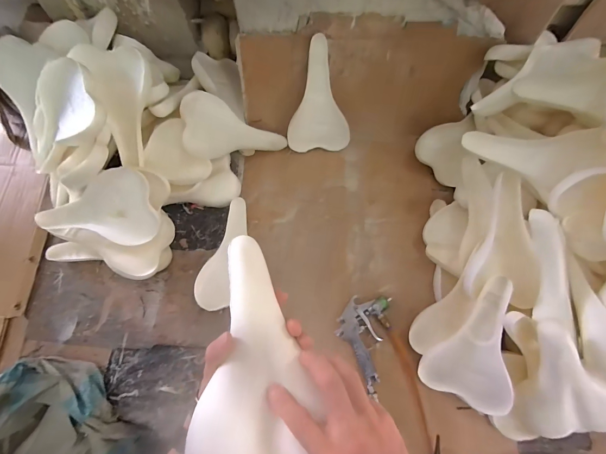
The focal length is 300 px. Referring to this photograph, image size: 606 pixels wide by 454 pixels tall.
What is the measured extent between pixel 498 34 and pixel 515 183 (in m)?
0.36

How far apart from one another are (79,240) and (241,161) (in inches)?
16.38

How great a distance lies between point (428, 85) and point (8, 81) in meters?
0.96

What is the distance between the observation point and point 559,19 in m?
1.02

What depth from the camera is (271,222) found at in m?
0.76

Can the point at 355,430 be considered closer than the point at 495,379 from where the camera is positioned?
Yes

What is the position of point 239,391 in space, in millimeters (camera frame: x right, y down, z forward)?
(-60, 155, 285)

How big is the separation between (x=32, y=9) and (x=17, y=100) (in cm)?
68.7

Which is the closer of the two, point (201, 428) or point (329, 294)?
point (201, 428)

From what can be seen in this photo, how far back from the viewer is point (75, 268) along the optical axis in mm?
712

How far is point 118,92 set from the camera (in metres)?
0.64

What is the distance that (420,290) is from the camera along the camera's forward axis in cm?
66.8

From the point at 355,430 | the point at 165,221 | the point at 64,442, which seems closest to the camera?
the point at 355,430

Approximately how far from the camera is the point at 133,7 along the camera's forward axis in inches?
27.91

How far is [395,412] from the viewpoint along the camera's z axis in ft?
2.00

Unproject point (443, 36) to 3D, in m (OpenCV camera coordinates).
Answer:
(0.316, -0.428, 0.680)

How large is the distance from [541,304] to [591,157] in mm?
274

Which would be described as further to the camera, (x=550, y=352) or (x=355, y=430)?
(x=550, y=352)

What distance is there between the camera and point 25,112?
0.70 metres

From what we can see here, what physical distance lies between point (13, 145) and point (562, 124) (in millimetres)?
1317

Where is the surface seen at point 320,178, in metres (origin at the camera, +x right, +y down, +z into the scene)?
(0.046, -0.127, 0.792)

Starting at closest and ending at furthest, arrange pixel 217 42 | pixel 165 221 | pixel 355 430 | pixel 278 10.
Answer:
pixel 355 430 < pixel 278 10 < pixel 165 221 < pixel 217 42

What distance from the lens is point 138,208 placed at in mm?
626
